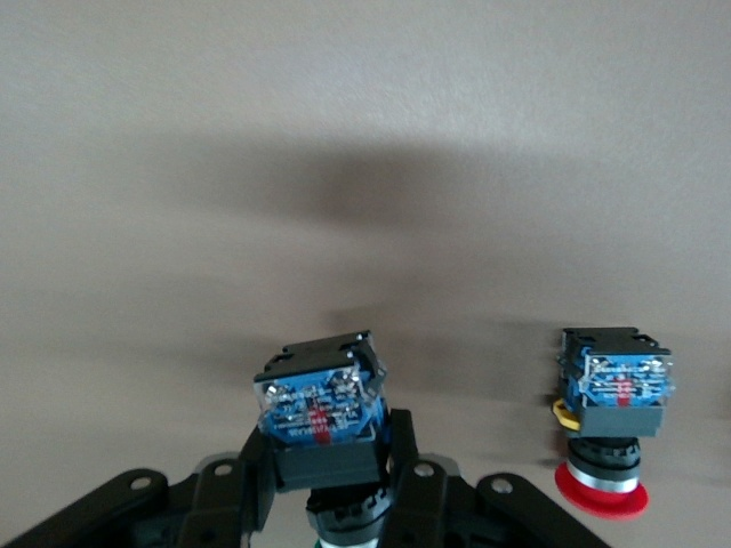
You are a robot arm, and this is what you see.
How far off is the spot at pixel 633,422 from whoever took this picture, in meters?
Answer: 0.18 meters
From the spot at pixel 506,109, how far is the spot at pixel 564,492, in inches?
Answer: 7 inches
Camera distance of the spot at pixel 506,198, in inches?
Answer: 7 inches
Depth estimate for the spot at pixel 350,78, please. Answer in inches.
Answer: 7 inches
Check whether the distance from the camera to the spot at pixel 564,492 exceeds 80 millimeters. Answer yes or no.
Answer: yes
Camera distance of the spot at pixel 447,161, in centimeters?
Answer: 19 centimeters
